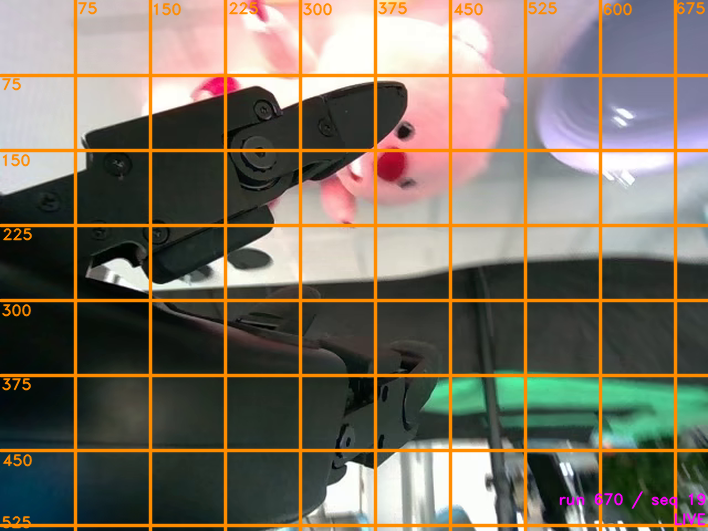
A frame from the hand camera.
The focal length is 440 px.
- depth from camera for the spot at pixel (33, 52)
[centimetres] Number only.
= 29
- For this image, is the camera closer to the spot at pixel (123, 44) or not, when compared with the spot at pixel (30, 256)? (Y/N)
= N
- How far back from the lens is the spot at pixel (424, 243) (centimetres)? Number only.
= 52
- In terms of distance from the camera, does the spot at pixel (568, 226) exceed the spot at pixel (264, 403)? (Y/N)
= Y
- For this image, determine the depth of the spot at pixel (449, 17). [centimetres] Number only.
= 27
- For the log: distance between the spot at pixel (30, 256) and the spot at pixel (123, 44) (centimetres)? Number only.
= 29
